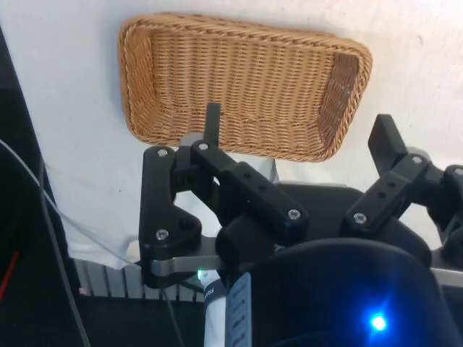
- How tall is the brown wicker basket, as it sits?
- 2.7in
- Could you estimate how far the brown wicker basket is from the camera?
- 24.2in
